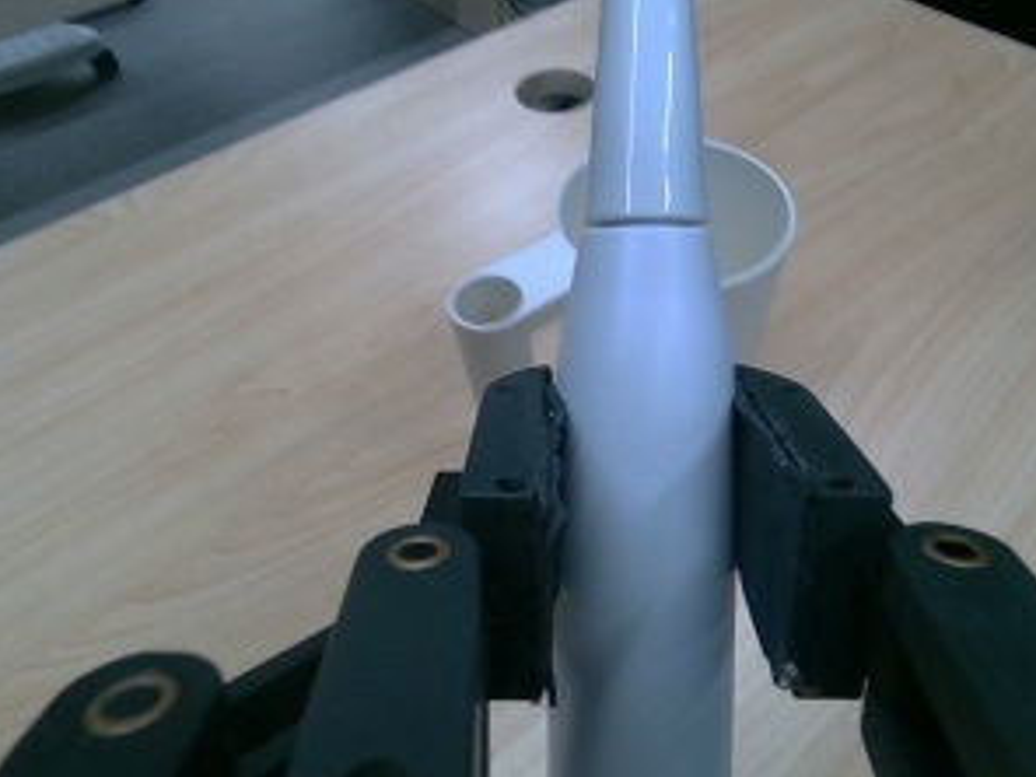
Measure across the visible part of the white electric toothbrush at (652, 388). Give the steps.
Actual span ≈ 2.1 cm
Opposite edges: (561, 387), (729, 390)
Span in pixels = √((729 − 561)² + (390 − 387)²) = 168 px
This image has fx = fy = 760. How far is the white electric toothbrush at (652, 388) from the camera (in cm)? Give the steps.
Distance = focal length × actual span / span in pixels = 760 × 2.1 / 168 = 9.5 cm
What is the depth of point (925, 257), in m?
0.352
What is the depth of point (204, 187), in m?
0.409
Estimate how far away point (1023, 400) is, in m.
0.300
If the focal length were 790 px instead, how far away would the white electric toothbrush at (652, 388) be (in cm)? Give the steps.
Distance = focal length × actual span / span in pixels = 790 × 2.1 / 168 = 9.9 cm
